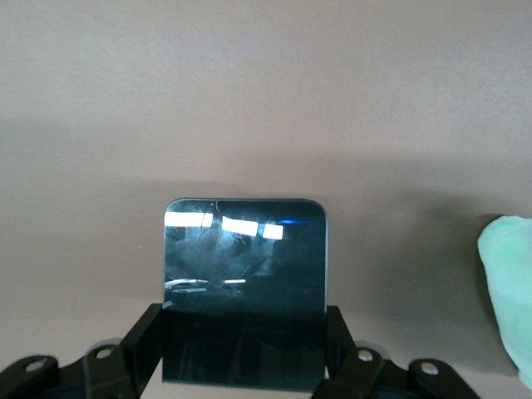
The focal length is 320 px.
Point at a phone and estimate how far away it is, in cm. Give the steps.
Location: (244, 303)
Edges: (164, 292), (326, 295)
Apparent span = sqrt((326 - 164)**2 + (295 - 292)**2) = 162 px
True span ~ 7.3 cm
Distance = focal length * true span / apparent span = 320 * 7.3 / 162 = 14.4 cm
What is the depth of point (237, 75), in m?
0.196
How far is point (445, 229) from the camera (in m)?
0.216
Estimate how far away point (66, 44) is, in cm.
19.4
